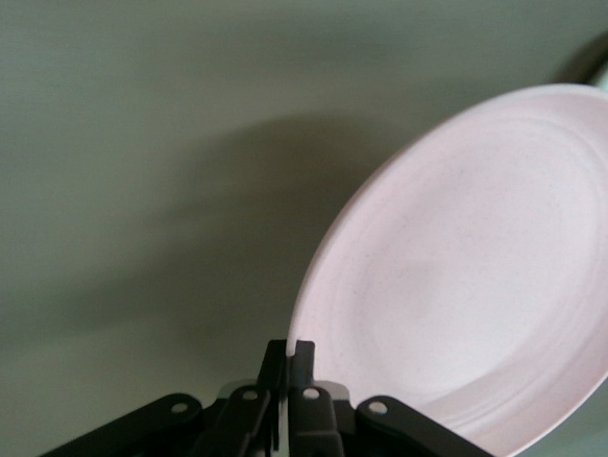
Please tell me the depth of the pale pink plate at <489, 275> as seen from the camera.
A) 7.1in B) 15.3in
A)

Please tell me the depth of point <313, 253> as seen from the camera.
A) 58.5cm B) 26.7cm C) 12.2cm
B)

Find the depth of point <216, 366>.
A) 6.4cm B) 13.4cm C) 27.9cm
C)

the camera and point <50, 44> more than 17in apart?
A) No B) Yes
A)

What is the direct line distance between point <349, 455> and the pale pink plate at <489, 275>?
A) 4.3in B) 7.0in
A)

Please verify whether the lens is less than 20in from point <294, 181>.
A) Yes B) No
A)

